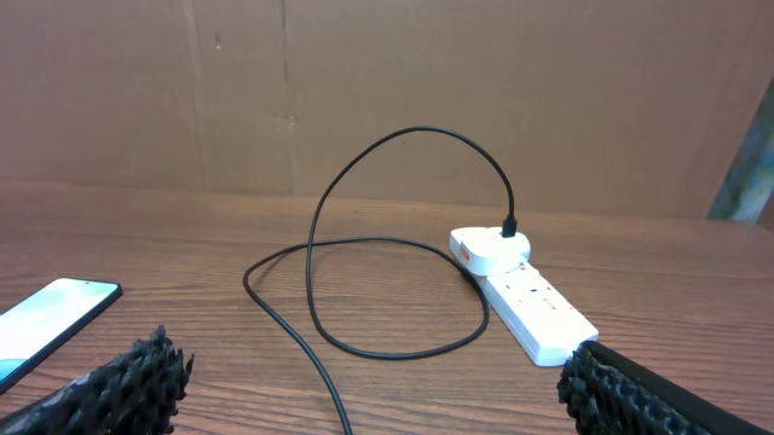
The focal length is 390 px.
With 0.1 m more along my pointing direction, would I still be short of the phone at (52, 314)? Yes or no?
yes
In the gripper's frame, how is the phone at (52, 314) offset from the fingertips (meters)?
0.302 left, 0.158 down and 0.210 forward
